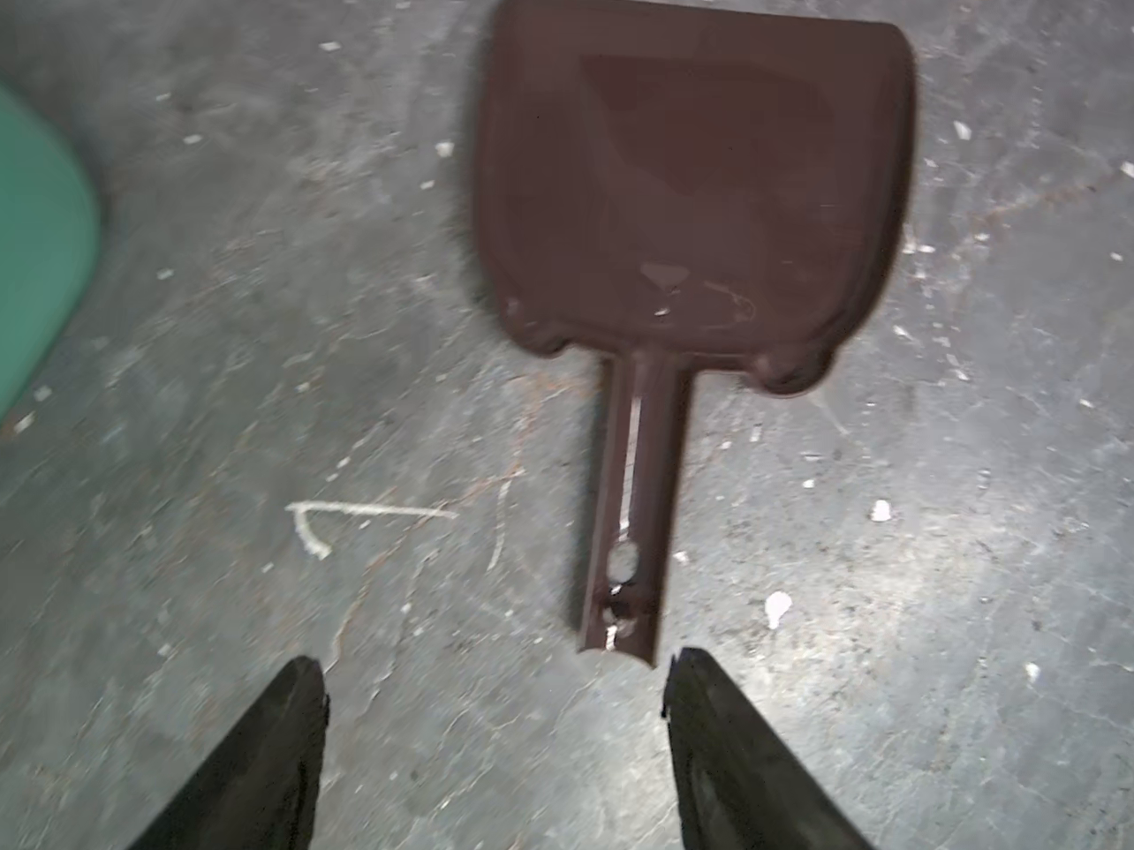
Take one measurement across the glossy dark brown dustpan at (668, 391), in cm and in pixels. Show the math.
Actual size: about 24.5 cm
Edges: (641, 657), (708, 9)
Size in the image = sqrt((708 - 641)^2 + (657 - 9)^2) = 651 px
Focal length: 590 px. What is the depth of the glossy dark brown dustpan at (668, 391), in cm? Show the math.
Depth = focal length * actual size / size in the image = 590 * 24.5 / 651 = 22.2 cm
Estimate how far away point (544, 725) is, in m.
0.23
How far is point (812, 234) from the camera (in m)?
0.23
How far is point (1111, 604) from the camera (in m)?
0.21
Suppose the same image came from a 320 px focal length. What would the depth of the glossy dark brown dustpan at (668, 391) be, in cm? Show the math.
Depth = focal length * actual size / size in the image = 320 * 24.5 / 651 = 12.0 cm
